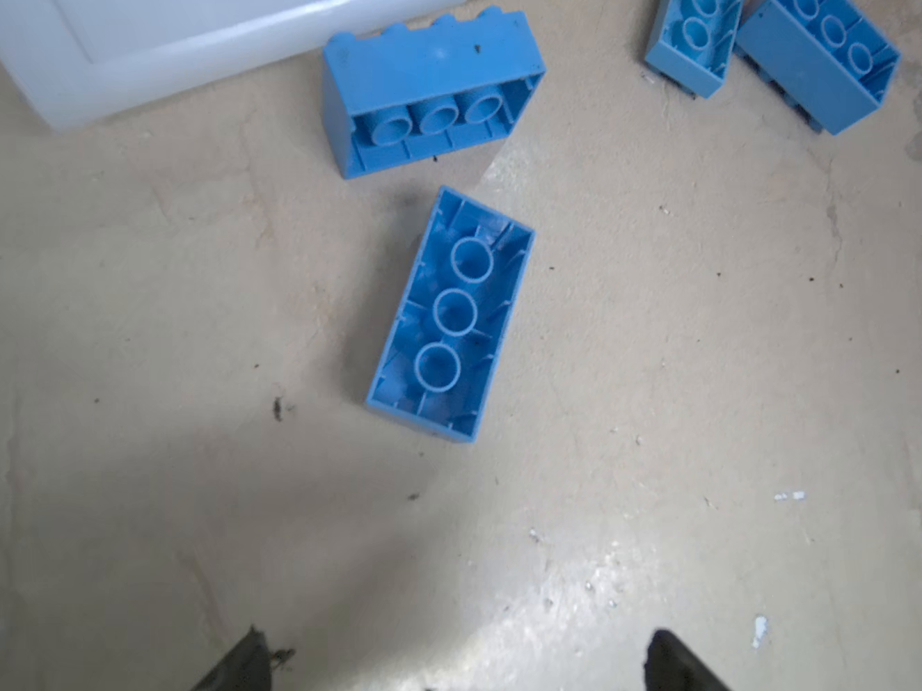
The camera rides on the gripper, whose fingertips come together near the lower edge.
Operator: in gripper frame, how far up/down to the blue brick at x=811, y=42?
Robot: 4.6 in up
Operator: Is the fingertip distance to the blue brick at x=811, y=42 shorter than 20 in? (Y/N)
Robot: Y
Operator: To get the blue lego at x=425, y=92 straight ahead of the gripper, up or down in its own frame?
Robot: up
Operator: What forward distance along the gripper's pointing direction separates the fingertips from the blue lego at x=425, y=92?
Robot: 3.5 in
